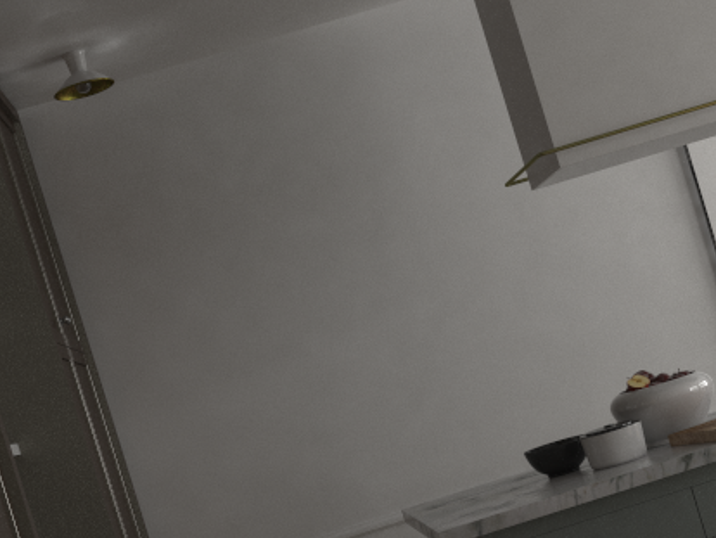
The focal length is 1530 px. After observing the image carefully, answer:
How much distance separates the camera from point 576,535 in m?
3.60

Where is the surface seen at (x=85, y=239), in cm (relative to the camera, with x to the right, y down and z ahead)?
(-96, -10, 545)

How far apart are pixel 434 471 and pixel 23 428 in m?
1.68

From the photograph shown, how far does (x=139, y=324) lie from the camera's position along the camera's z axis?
17.8ft

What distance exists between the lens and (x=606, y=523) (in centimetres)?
361

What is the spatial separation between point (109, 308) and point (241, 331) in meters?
0.47

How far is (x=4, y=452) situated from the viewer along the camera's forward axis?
297cm

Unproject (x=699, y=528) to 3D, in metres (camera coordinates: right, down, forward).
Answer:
(0.82, 0.62, 3.63)

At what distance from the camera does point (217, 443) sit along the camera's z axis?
5.41 metres

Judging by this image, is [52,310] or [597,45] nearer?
[597,45]

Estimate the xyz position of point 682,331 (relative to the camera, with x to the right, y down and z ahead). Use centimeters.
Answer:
(118, 23, 556)

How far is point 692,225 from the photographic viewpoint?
560 centimetres

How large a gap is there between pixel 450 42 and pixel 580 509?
95.9 inches

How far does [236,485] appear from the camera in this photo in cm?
540

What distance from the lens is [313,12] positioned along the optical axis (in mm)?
5392

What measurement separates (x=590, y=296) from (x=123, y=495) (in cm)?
181

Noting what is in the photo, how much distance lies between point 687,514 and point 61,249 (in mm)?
2658

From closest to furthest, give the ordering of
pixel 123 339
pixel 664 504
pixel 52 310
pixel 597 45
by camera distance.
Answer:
pixel 664 504 < pixel 597 45 < pixel 52 310 < pixel 123 339

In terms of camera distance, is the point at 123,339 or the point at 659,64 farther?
the point at 123,339

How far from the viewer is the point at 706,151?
5.59 metres

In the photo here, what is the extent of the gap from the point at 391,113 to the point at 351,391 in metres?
1.01

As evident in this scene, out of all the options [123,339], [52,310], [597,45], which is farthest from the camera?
[123,339]

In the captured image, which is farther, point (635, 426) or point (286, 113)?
point (286, 113)
